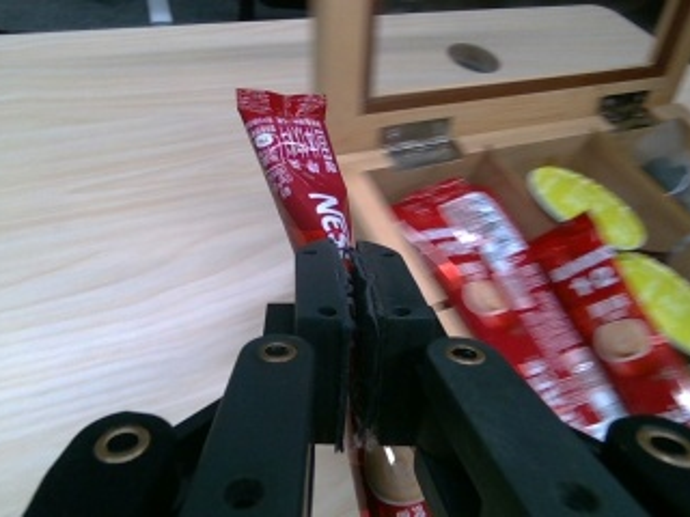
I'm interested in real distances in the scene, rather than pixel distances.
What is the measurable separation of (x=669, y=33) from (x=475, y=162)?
14.1cm

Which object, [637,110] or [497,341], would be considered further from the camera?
[637,110]

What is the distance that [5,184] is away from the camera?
24.3 centimetres

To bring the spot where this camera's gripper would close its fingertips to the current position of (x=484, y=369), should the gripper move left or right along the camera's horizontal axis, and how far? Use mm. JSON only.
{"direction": "right", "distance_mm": 20}

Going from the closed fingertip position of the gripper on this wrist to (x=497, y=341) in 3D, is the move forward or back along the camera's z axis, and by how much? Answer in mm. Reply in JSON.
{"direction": "forward", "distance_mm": 44}

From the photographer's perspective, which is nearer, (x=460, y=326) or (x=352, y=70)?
(x=460, y=326)

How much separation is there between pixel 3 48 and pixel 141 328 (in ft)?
0.862

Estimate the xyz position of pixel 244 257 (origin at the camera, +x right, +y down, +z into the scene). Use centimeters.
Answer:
(-5.4, -0.1, 24.8)

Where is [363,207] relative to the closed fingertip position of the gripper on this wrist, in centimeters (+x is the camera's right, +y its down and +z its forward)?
(0.6, -2.6, 7.0)

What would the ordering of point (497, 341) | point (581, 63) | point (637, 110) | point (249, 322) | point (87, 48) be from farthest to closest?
point (581, 63) → point (87, 48) → point (637, 110) → point (249, 322) → point (497, 341)

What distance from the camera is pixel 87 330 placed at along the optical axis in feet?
0.671

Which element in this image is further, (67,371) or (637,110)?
(637,110)

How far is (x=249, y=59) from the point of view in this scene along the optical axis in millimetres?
366

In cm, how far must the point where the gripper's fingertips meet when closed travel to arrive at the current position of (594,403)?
10.2

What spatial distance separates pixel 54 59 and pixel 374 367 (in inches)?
14.18

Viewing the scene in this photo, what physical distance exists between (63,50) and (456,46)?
0.336 m

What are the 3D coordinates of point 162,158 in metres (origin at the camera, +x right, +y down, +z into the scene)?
(-0.113, -0.062, 0.280)

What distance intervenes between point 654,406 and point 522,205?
0.089 meters

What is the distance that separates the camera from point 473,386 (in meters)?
0.067

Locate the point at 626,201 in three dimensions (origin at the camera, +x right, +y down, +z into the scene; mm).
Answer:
(137, -28, 241)

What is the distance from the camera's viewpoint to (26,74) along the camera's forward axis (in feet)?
0.995

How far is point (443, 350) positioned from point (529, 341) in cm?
9.9

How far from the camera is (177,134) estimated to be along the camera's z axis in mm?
295

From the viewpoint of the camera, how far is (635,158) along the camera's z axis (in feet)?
0.814

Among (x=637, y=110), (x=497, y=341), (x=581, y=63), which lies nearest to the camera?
(x=497, y=341)

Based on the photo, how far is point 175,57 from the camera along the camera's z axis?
0.349 metres

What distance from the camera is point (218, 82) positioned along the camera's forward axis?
339mm
